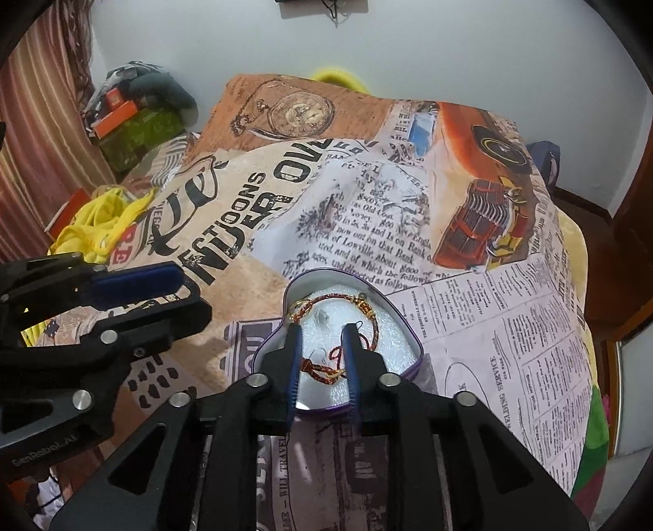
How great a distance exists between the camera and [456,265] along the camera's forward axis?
0.201m

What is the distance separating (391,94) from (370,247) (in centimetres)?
117.8

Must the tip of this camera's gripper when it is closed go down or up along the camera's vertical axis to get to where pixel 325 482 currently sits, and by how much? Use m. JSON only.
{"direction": "down", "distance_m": 0.087}

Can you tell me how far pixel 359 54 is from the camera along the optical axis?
0.842 meters

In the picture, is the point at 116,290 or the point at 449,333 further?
the point at 449,333

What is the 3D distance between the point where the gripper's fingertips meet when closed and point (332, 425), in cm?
6.0

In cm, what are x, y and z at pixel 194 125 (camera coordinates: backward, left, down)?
(-134.2, 82.9, -97.0)

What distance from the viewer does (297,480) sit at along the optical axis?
0.111m

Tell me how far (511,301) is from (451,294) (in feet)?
0.191

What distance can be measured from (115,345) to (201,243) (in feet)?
0.599

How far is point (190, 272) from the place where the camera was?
0.186 m

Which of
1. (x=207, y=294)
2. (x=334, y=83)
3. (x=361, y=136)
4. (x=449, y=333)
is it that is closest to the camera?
(x=449, y=333)

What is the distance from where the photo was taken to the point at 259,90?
1.446 ft

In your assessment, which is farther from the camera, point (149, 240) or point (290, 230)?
point (149, 240)

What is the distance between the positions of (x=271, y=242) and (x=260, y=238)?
0.011 m

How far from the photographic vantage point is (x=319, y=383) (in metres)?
0.133

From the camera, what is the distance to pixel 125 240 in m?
0.262

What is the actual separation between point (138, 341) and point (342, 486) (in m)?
0.131

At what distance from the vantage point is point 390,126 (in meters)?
0.470

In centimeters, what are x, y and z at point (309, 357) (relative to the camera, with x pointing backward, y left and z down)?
(-14.6, 0.6, 5.2)

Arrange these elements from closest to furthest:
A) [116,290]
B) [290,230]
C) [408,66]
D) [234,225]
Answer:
[116,290]
[290,230]
[234,225]
[408,66]

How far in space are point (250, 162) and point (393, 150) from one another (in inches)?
8.48

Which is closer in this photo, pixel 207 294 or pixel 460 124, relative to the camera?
pixel 207 294

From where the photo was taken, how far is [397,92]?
958mm

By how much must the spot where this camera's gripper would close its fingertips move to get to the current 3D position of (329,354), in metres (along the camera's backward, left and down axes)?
(-0.018, -0.005, 0.014)

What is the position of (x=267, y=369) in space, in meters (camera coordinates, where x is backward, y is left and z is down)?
(-0.082, 0.018, 0.035)

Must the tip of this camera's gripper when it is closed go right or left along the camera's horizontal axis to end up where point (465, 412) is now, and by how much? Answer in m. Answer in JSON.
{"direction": "right", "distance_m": 0.039}
